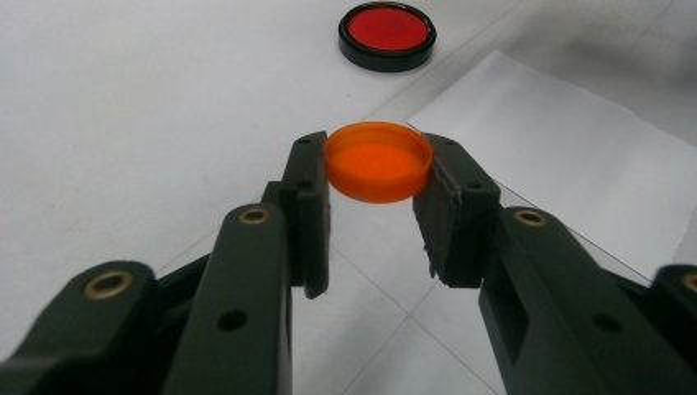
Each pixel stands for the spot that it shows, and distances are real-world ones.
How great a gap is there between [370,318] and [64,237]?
14.7 cm

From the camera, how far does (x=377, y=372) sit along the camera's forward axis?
13.8cm

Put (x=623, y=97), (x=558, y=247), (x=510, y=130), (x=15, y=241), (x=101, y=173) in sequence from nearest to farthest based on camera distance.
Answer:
(x=558, y=247)
(x=15, y=241)
(x=101, y=173)
(x=510, y=130)
(x=623, y=97)

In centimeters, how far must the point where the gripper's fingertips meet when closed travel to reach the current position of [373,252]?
6.7

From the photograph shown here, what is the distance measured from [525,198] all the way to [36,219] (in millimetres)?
244

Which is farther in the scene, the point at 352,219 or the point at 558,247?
the point at 352,219

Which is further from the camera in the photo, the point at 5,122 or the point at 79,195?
the point at 5,122

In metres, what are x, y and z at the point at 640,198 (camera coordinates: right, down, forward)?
(0.155, 0.000, 0.188)

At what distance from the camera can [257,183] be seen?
188 millimetres

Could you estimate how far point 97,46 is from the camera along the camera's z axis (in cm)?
25.0

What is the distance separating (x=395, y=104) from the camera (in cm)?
22.5

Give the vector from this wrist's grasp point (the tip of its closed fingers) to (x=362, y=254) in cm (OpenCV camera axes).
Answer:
(0.2, 3.1, 5.9)

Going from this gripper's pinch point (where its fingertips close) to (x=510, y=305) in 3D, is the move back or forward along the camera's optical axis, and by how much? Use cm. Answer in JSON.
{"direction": "back", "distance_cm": 3.6}

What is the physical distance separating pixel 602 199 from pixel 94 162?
0.895 feet

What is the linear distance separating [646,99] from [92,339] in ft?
1.01

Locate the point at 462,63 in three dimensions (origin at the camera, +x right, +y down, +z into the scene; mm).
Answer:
(80, -95, 251)

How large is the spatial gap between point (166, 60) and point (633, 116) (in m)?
0.31

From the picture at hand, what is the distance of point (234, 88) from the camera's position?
22.9 centimetres

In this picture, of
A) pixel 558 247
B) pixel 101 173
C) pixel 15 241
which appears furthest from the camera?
pixel 101 173

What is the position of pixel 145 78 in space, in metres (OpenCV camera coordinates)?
(-0.133, -0.078, 0.233)

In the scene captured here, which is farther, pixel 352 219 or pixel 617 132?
pixel 617 132

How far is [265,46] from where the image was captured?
0.839 ft

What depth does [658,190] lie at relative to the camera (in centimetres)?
19.2

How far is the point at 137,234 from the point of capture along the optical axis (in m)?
0.17

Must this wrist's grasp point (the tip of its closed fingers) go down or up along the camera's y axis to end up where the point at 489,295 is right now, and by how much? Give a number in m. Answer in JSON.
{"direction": "down", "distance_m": 0.026}

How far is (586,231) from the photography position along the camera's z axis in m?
0.18

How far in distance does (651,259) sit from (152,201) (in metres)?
0.24
